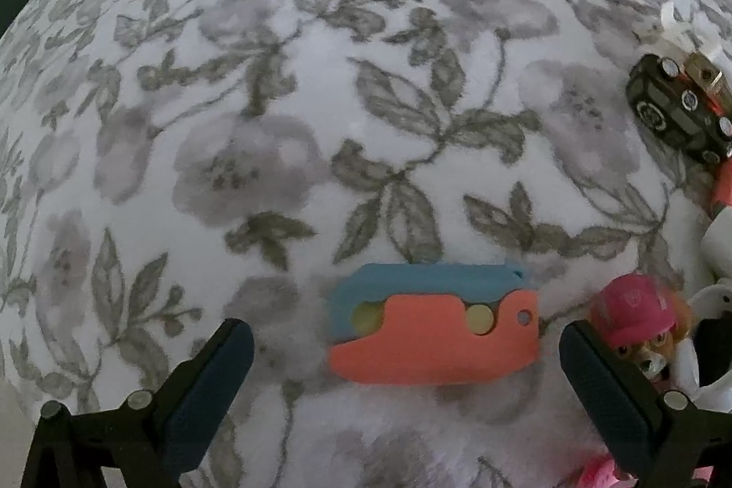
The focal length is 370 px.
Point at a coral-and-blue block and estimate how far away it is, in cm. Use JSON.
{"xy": [436, 327], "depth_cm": 11.4}
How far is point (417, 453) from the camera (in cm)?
11.9
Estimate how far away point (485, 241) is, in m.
0.143
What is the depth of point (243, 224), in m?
0.143
